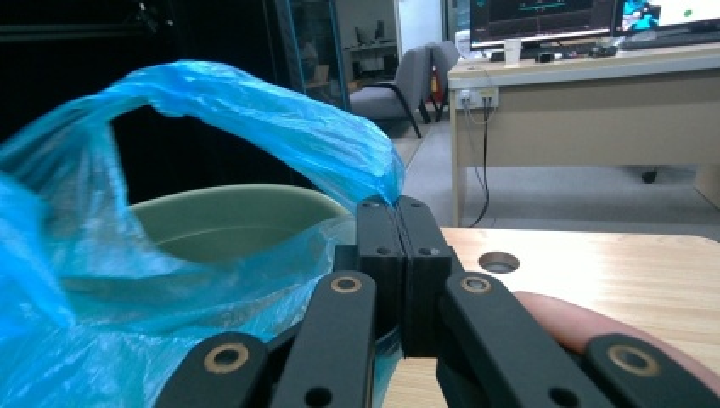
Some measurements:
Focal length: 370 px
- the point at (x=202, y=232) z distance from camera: 0.27 m
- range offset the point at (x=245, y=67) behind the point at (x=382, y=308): 1.28 m
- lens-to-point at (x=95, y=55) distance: 1.13 m
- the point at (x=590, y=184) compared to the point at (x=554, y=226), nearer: The point at (x=554, y=226)
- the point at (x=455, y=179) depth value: 1.74 m
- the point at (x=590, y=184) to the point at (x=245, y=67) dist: 1.88 m
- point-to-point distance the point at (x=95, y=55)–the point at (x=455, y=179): 1.45 m
